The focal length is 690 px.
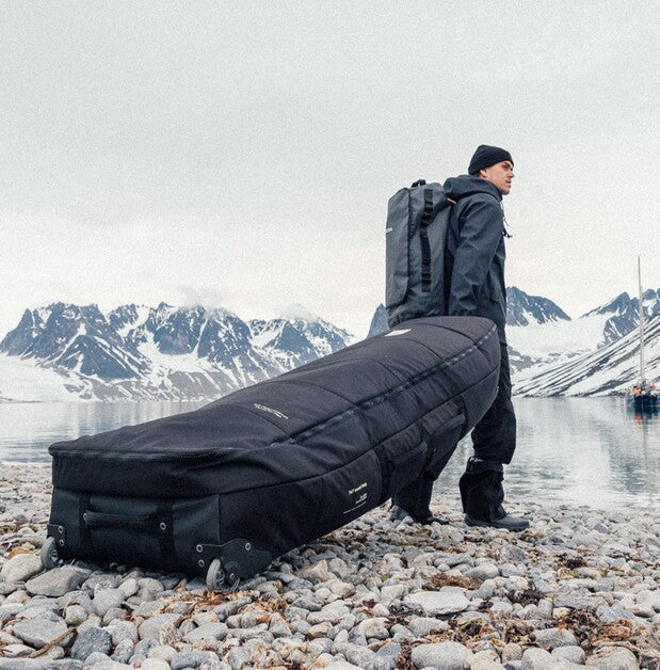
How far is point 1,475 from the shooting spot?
16.9 metres

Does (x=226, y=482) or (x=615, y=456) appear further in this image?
(x=615, y=456)

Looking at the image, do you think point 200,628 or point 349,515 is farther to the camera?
point 349,515

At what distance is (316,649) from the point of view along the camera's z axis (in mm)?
2945

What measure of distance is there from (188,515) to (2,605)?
3.48ft

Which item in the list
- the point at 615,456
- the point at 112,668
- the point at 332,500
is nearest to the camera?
the point at 112,668

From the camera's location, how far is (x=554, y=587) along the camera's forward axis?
3.97m

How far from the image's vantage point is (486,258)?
222 inches

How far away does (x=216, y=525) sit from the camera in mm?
3584

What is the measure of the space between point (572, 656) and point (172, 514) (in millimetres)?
2043

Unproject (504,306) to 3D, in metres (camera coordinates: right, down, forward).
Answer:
(1.56, -0.25, 6.17)

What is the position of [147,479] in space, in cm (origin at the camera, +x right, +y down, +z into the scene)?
(-96, 76, 365)

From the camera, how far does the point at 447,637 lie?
3080 millimetres

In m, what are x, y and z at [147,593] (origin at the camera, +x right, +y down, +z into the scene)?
(-0.97, 1.37, 3.66)

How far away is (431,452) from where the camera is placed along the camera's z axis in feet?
16.2

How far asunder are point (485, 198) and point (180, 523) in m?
3.69

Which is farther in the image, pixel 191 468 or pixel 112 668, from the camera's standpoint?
pixel 191 468

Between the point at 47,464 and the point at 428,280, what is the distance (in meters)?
21.9

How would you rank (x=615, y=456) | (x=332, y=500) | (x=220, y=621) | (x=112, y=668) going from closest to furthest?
(x=112, y=668)
(x=220, y=621)
(x=332, y=500)
(x=615, y=456)

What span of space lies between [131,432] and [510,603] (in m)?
2.31

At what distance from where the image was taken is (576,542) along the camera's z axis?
5.83m

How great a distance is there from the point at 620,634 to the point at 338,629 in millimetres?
1242

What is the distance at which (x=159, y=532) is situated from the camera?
3725mm
